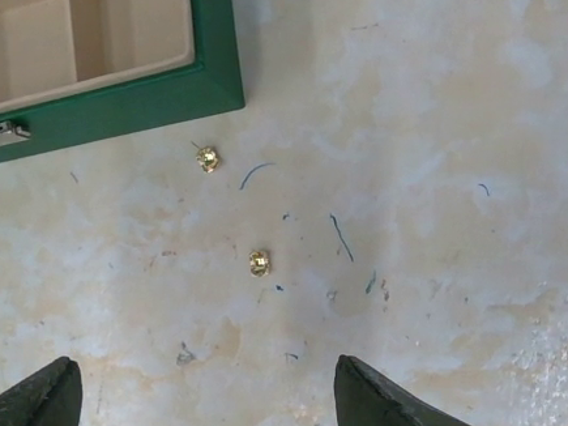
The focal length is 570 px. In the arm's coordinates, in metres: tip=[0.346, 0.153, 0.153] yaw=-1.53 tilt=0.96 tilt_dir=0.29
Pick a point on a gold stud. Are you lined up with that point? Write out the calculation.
Gold stud: pixel (257, 259)
Spot straight below the gripper: (302, 344)
Error right in the image ≈ -0.021 m
Error up in the image ≈ 0.042 m
Image right, in the arm's axes = (cos(yaw), sin(yaw)) = (cos(-1.53), sin(-1.53)) = (0.041, -0.999)
Image up, in the arm's axes = (-sin(yaw), cos(yaw)) = (0.999, 0.041)
Move = error right · image right + error up · image up = -0.021 · (0.041, -0.999) + 0.042 · (0.999, 0.041) = (0.041, 0.023) m
New position = tip + move = (0.346, 0.153) + (0.041, 0.023) = (0.387, 0.176) m
Distance to move = √(0.041² + 0.023²) = 0.047 m
Lined up (within 0.02 m)? 0.047 ≥ 0.02, so no
